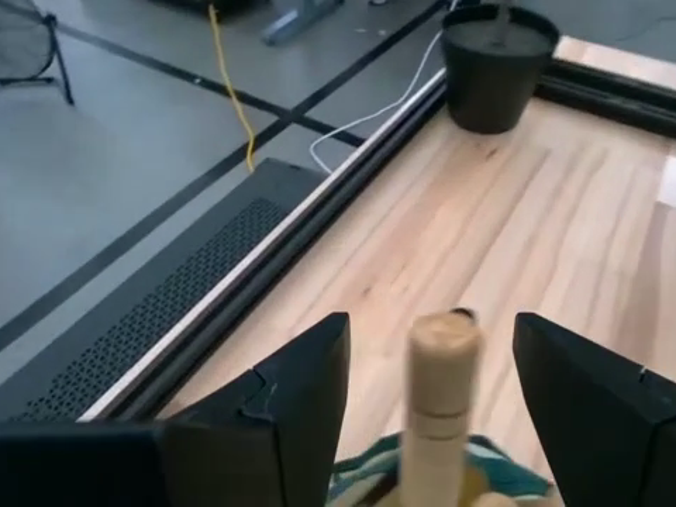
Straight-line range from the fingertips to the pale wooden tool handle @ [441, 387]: 0.012m.
